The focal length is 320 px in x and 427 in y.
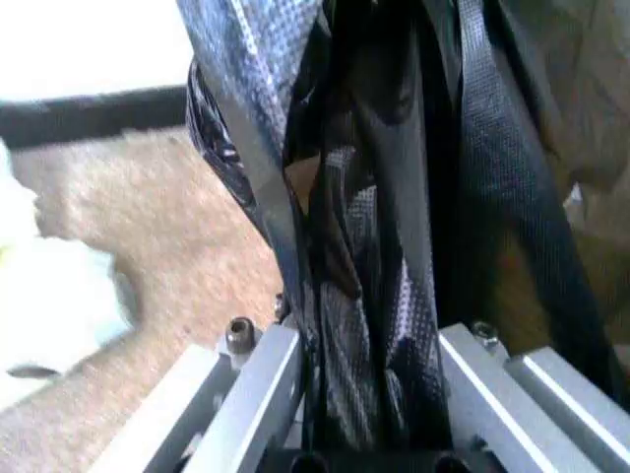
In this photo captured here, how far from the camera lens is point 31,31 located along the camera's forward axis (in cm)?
32.6

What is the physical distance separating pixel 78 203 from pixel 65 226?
0.024 metres

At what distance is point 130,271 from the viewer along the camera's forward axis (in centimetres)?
34.2

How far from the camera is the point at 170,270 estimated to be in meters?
0.347

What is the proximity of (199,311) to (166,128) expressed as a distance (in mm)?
195

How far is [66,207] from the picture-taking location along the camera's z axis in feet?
1.191

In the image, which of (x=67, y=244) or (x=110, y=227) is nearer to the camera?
(x=67, y=244)

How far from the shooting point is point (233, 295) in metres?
0.339

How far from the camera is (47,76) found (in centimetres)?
35.9

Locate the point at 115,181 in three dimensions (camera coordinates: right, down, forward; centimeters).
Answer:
(-23.8, -5.1, 38.1)

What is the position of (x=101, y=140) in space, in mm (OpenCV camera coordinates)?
(-268, -93, 401)

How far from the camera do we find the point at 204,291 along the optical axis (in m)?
0.340

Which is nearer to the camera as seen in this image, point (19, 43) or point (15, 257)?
point (15, 257)

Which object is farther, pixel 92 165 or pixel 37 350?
pixel 92 165

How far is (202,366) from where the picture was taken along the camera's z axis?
0.075m

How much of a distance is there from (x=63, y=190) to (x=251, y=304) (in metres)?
0.249

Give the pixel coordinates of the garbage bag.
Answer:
(394, 245)

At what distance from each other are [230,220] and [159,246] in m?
0.081
